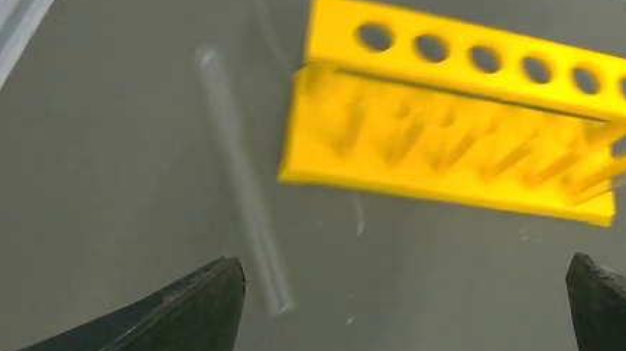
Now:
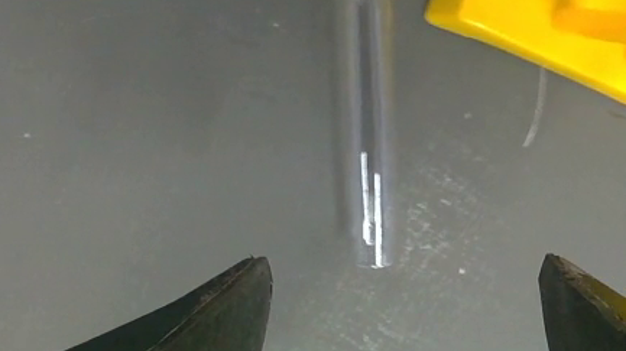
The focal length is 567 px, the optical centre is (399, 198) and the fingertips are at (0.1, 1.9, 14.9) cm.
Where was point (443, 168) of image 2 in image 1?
[313, 255]
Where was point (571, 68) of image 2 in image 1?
[361, 179]
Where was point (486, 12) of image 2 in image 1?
[305, 162]
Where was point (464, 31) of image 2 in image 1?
[298, 177]
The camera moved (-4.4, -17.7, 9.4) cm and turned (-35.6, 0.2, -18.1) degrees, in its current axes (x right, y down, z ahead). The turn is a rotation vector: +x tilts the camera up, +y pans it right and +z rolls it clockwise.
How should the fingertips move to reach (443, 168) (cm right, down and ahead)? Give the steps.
Match in image 1: (313, 255)
Lens distortion: small
With the camera's turn undone = (313, 255) rotated by (35.6, -0.2, 18.1) degrees = (344, -159)
Disparity in y = -159 - 168 = -327 px
Pixels from centre = -159 - 198 = -357 px
Depth = (focal length * move down - pixels from centre * move ahead) / disparity = (567 * (-17.7) - (-357) * 9.4) / (-327) = (-10035.9 - (-3355.8)) / (-327) = -6680.1 / (-327) = 20.4 cm
Right of the camera = (x - centre x) * depth / focal length = (443 - 399) * 20.4 / 567 = 1.6 cm
Down from the camera = (y - centre y) * depth / focal length = (168 - 198) * 20.4 / 567 = -1.1 cm
Offset = (right, down, depth) - fingertips = (1.6, -1.1, 20.4) - (0.1, 1.9, 14.9) = (1.5, -3.0, 5.5) cm
Would closing now pinch that exact spot? no
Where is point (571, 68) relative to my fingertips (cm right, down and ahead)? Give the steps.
Match in image 1: (361, 179)
Lens distortion: small
With the camera's turn undone = (361, 179) rotated by (35.6, -0.2, 18.1) degrees = (426, -246)
Disparity in y = -246 - 68 = -314 px
Pixels from centre = -246 - 198 = -444 px
Depth = (focal length * move down - pixels from centre * move ahead) / disparity = (567 * (-17.7) - (-444) * 9.4) / (-314) = (-10035.9 - (-4173.6)) / (-314) = -5862.3 / (-314) = 18.7 cm
Right of the camera = (x - centre x) * depth / focal length = (571 - 399) * 18.7 / 567 = 5.7 cm
Down from the camera = (y - centre y) * depth / focal length = (68 - 198) * 18.7 / 567 = -4.3 cm
Offset = (right, down, depth) - fingertips = (5.7, -4.3, 18.7) - (0.1, 1.9, 14.9) = (5.6, -6.2, 3.8) cm
Would closing now pinch that exact spot? no
